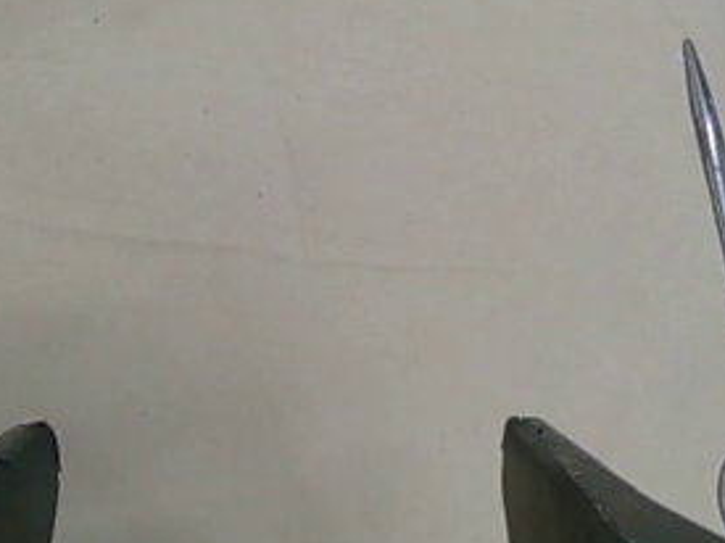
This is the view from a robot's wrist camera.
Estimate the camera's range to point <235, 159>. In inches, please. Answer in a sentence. Along the camera's viewing axis, point <235, 159> is 8.9 in out.
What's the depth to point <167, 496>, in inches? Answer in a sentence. The depth at point <167, 496> is 8.0 in.
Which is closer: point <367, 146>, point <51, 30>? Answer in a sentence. From the camera's viewpoint, the closer of point <367, 146> and point <51, 30> is point <51, 30>.
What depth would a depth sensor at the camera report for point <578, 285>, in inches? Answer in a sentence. Relative to the camera, point <578, 285> sits at a depth of 11.3 in.
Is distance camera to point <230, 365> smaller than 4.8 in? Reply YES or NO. NO
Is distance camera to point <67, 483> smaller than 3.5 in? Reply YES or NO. NO
